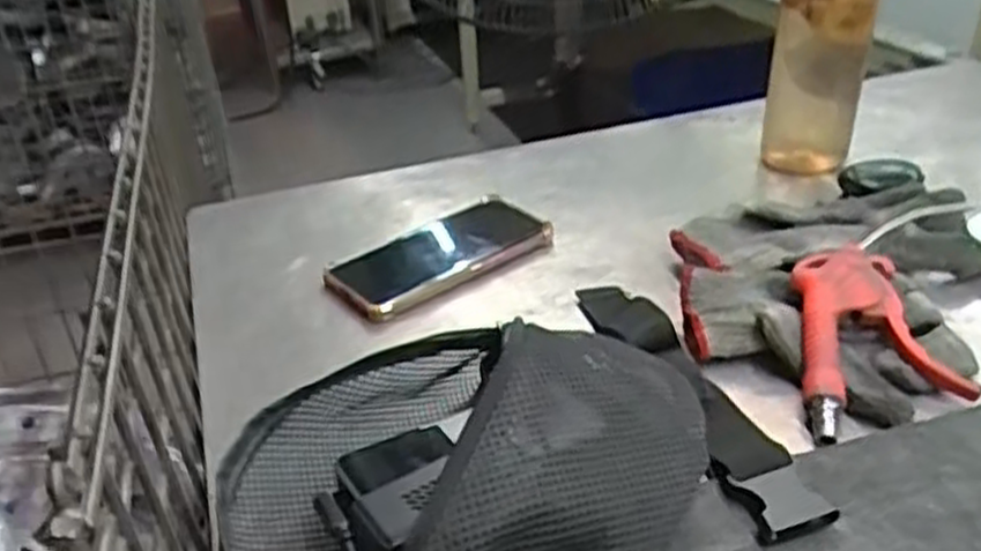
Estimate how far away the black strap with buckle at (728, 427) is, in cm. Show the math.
Edges: (589, 287), (806, 532)
Actual span parallel to the image plane ≈ 19.0 cm
Span in the image = √((806 - 589)² + (532 - 287)²) = 327 px
Focal length ≈ 900 px
Depth = focal length · actual span / span in the image = 900 · 19.0 / 327 = 52.3 cm
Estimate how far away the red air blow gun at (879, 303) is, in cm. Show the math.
Edges: (968, 204), (817, 443)
Actual span parallel to the image plane ≈ 17.2 cm
Span in the image = √((968 - 817)² + (443 - 204)²) = 283 px
Depth = focal length · actual span / span in the image = 900 · 17.2 / 283 = 54.7 cm
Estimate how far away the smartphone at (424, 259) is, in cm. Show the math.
Edges: (346, 301), (536, 215)
Actual span parallel to the image plane ≈ 15.6 cm
Span in the image = √((536 - 346)² + (301 - 215)²) = 209 px
Depth = focal length · actual span / span in the image = 900 · 15.6 / 209 = 67.2 cm
